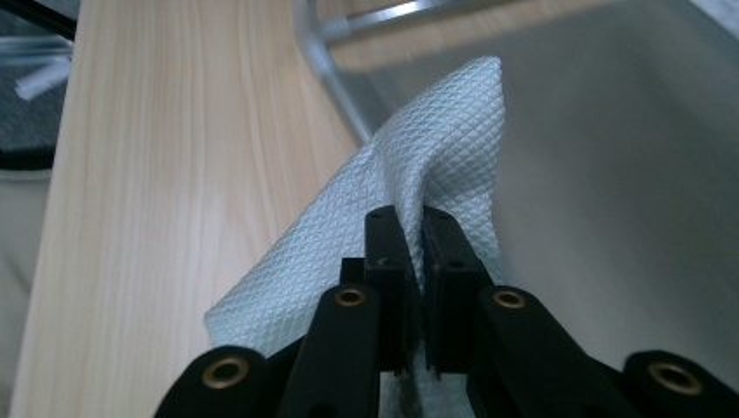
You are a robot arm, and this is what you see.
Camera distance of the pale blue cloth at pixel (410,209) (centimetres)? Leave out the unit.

9.4

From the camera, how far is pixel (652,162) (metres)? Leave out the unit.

0.184

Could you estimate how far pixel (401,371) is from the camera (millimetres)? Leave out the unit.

77

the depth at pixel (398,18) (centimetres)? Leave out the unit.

21.8

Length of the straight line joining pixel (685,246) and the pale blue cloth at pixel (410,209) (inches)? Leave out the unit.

5.8

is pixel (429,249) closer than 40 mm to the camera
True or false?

False.

